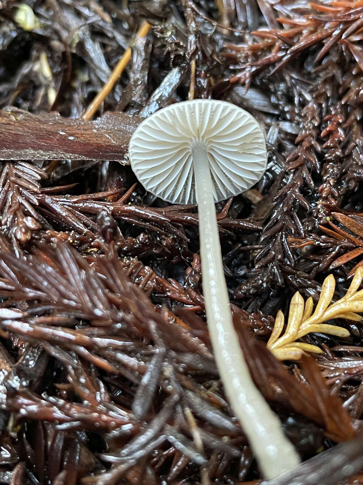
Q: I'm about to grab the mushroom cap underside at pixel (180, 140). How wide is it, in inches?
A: 0.7
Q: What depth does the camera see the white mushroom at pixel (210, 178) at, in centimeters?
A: 5.6
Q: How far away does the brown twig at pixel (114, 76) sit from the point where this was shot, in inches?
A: 2.6
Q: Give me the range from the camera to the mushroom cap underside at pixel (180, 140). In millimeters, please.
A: 59
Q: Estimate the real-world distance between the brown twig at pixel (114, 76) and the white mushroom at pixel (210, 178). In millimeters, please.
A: 24
